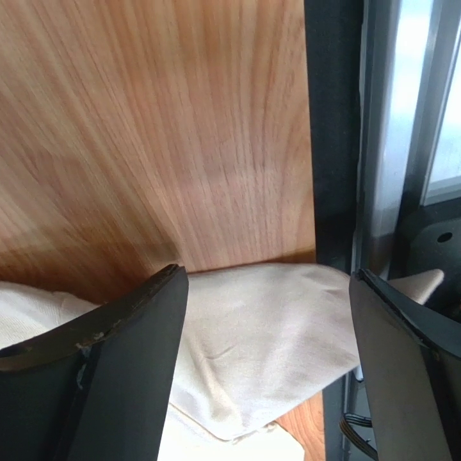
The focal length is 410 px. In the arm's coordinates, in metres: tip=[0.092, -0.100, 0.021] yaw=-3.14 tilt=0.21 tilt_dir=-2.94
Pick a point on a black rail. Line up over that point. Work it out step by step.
Black rail: pixel (336, 143)
Going straight down, the gripper lands at: (259, 247)
Error right in the picture: about 0.031 m
Error up in the picture: about 0.035 m
Picture right, in the arm's axes = (cos(yaw), sin(yaw)) = (cos(-3.14), sin(-3.14)) = (-1.000, -0.002)
Picture up, in the arm's axes = (-sin(yaw), cos(yaw)) = (0.002, -1.000)
Move = error right * picture right + error up * picture up = 0.031 * (-1.000, -0.002) + 0.035 * (0.002, -1.000) = (-0.031, -0.035) m
New position = tip + move = (0.092, -0.100) + (-0.031, -0.035) = (0.061, -0.135) m
Distance to move = sqrt((-0.031)^2 + (-0.035)^2) = 0.047 m
Lined up to begin with (within 0.02 m)? 0.047 >= 0.02, so no
